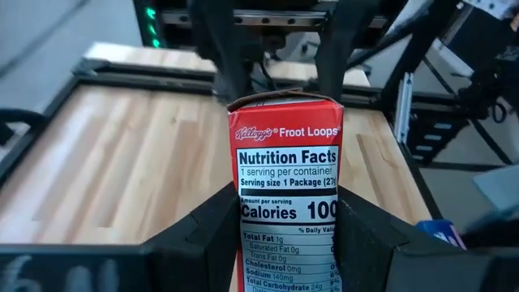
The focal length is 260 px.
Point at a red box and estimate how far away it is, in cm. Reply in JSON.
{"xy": [285, 122], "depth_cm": 8.7}
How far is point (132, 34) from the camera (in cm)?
245.4
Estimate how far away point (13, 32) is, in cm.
225.5
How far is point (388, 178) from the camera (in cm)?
52.4
